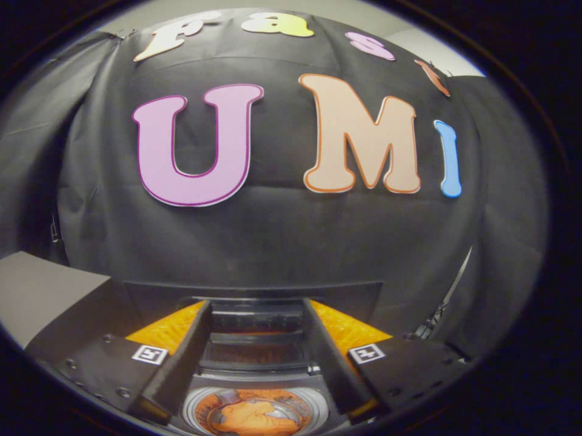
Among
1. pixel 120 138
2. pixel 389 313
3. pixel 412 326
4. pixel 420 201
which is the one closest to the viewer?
pixel 120 138

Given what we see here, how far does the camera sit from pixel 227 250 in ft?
1.200

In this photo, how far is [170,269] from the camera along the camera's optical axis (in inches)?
14.04

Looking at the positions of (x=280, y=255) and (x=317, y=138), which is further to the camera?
(x=280, y=255)

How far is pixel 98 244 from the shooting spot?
327 millimetres

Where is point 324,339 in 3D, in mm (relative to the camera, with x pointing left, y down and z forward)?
(-21, 76, 90)

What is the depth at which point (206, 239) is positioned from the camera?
1.168 feet

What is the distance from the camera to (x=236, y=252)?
1.211 ft

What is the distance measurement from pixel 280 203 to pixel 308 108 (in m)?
0.223

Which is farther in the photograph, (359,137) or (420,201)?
(420,201)

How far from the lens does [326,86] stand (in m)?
0.322

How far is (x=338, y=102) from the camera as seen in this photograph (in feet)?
1.094

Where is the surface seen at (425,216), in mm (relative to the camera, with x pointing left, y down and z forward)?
(-358, -9, 439)

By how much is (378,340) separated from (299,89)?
1.452ft

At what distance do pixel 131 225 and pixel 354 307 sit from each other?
45.6 cm

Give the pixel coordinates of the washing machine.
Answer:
(258,399)

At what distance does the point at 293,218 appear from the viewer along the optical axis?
0.371 meters

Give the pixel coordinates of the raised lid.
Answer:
(256, 317)

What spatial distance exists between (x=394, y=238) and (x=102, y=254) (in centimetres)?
73.9
